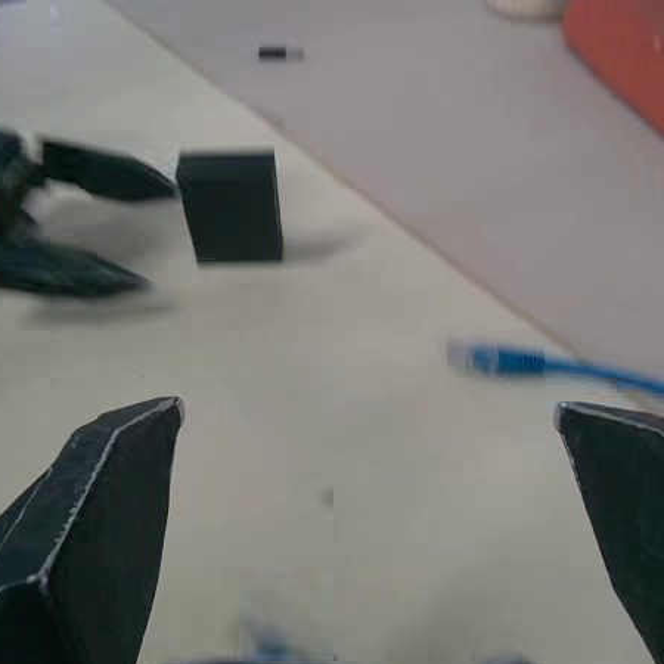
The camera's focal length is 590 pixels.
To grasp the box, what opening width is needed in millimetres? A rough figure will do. 43
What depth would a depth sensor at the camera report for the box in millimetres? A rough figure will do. 263
